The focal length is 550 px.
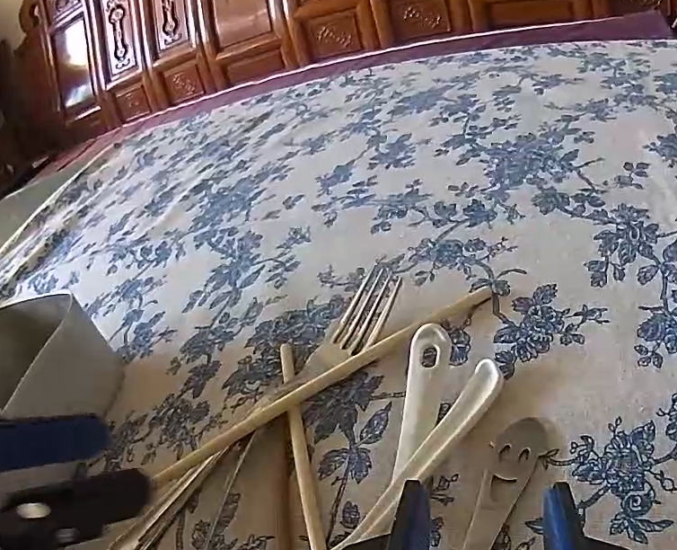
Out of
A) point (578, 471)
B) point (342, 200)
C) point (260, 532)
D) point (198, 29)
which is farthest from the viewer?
point (198, 29)

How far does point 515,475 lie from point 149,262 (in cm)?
32.1

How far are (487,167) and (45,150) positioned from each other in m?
1.986

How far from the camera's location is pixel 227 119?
2.170 feet

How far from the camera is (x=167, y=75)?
1512mm

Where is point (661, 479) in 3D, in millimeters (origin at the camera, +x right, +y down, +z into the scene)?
(100, 64, 144)

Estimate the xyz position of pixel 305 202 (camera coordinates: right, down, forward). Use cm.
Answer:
(-2.4, -5.0, 38.3)

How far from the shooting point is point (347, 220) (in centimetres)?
33.8

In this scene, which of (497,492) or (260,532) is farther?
(260,532)

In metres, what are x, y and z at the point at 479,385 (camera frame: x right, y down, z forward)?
(0.053, 0.042, 0.200)

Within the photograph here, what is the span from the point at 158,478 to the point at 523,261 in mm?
196

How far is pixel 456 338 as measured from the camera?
0.748ft

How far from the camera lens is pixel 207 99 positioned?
1401mm

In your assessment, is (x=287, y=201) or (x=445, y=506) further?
(x=287, y=201)

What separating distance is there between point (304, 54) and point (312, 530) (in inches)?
51.79

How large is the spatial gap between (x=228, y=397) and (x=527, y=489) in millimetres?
144

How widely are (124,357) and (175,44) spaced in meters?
1.397

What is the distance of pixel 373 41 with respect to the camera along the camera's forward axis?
1.241 meters

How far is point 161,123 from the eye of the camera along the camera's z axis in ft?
4.527

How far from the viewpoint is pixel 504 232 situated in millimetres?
279

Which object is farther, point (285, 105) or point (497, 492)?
point (285, 105)

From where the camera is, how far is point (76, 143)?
1770mm

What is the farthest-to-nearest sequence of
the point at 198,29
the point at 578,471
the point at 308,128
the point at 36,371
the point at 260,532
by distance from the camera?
1. the point at 198,29
2. the point at 308,128
3. the point at 36,371
4. the point at 260,532
5. the point at 578,471
